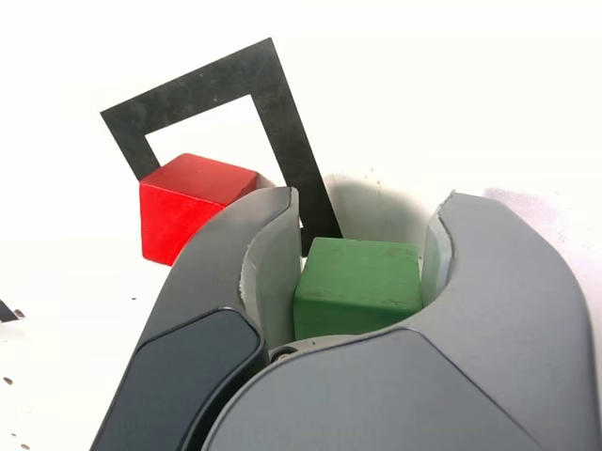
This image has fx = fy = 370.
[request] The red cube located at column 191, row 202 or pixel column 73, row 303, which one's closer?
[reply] the red cube located at column 191, row 202
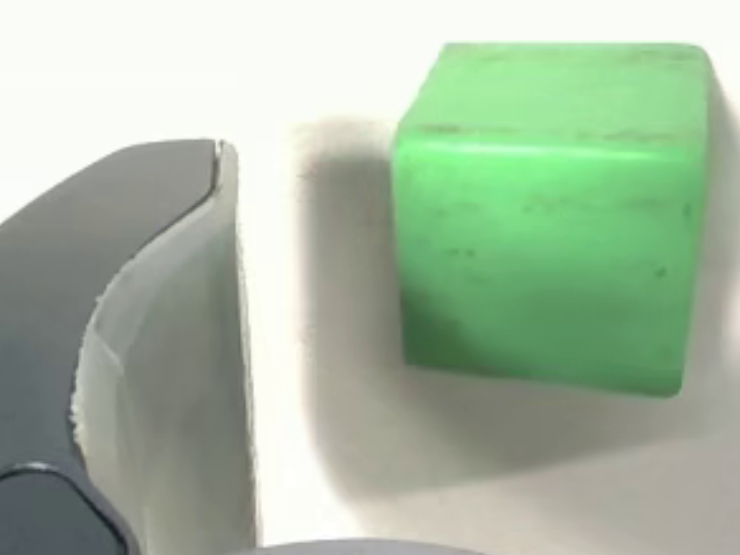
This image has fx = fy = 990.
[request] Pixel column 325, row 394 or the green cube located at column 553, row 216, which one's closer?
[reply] the green cube located at column 553, row 216
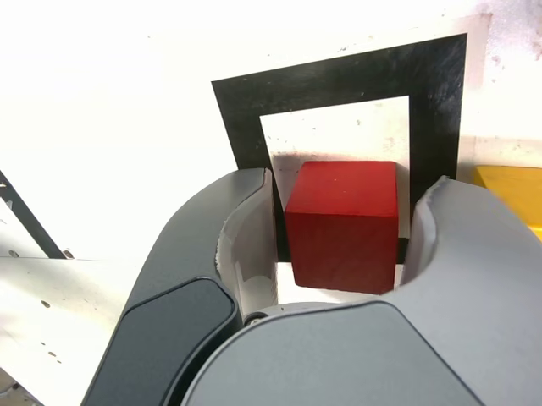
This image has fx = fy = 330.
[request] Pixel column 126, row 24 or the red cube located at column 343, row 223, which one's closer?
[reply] the red cube located at column 343, row 223
